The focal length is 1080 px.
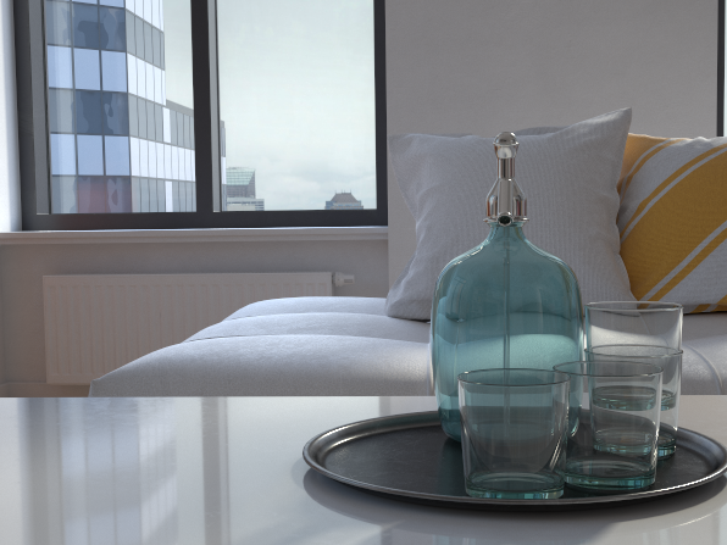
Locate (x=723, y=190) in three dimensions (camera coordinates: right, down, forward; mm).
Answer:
(707, -160, 2126)

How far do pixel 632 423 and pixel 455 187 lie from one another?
152cm

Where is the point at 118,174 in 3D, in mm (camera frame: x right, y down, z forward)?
(-877, -349, 3891)

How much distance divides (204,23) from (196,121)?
331mm

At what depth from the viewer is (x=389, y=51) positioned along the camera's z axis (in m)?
3.34

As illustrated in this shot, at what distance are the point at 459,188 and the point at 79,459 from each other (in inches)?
57.1

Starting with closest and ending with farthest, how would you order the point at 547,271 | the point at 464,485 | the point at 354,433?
the point at 464,485 < the point at 547,271 < the point at 354,433

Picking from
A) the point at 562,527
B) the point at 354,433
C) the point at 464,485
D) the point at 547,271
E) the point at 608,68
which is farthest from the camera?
the point at 608,68

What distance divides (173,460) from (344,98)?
3.05m

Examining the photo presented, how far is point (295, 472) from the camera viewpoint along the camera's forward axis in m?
0.83

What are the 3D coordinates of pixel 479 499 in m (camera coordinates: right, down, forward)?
(0.07, 0.15, 0.69)

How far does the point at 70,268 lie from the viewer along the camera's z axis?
11.8 ft

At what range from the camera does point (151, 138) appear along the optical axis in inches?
153

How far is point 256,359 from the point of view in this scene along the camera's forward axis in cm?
164

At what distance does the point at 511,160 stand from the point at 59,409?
54cm

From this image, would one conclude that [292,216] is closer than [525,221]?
No

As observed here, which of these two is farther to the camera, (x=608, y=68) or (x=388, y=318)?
(x=608, y=68)

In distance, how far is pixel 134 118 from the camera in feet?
12.7

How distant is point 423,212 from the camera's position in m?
2.30

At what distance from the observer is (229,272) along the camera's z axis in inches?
139

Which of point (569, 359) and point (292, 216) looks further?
point (292, 216)

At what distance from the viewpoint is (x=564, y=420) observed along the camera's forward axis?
2.36 ft

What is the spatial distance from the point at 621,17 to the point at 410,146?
120 cm
